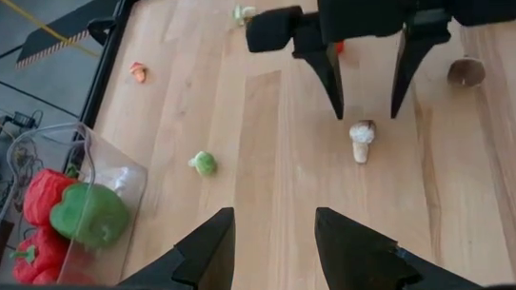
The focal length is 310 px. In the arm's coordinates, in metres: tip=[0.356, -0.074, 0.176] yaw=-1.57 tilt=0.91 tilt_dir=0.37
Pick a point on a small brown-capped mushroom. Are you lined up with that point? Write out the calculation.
Small brown-capped mushroom: pixel (467, 71)
Spot straight below the gripper: (352, 287)
Offset right in the image ≈ 0.126 m
Offset up in the image ≈ 0.166 m
Image right, in the arm's axes = (cos(yaw), sin(yaw)) = (cos(-1.57), sin(-1.57)) = (0.001, -1.000)
Image up, in the arm's axes = (-sin(yaw), cos(yaw)) = (1.000, 0.001)
Move = offset right × image right + offset up × image up = 0.126 × (0.001, -1.000) + 0.166 × (1.000, 0.001) = (0.166, -0.126) m
Goal = tip + move = (0.356, -0.074) + (0.166, -0.126) = (0.522, -0.200) m
Length of the move = √(0.166² + (-0.126)²) = 0.208 m
Lined up (within 0.02 m)? 0.208 ≥ 0.02, so no
